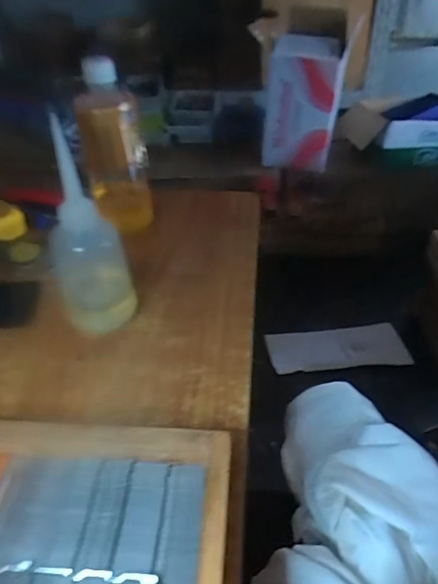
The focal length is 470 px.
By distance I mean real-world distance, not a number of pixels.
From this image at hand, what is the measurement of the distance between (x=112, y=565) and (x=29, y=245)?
362 millimetres

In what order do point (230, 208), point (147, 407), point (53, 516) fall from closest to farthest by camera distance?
point (53, 516), point (147, 407), point (230, 208)

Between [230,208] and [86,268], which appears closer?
[86,268]

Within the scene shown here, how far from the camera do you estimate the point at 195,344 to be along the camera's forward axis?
41.8 cm

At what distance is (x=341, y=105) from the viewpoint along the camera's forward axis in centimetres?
200.6

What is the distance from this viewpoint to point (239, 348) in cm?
40.7

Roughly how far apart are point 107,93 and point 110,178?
92 millimetres

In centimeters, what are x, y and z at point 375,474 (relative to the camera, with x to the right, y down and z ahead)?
(14.4, 16.7, 42.7)

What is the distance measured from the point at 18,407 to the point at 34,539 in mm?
115

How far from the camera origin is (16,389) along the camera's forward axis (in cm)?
38.1

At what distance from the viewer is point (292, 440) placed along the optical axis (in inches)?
21.26

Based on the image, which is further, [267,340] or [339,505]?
[267,340]

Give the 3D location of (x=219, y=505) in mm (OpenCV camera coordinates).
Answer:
(1, 125, 272)

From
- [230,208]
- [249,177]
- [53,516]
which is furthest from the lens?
[249,177]

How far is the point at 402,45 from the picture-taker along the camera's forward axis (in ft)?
6.75

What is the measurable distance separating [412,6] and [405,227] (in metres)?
0.99

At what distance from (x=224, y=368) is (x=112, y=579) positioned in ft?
0.57

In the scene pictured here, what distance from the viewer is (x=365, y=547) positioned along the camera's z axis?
0.38m

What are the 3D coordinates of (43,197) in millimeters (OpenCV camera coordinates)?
(-228, -123, 603)

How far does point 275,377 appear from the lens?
1.31 meters

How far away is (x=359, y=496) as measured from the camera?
1.323 feet

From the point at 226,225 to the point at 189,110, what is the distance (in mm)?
1686

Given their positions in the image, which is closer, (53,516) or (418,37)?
(53,516)
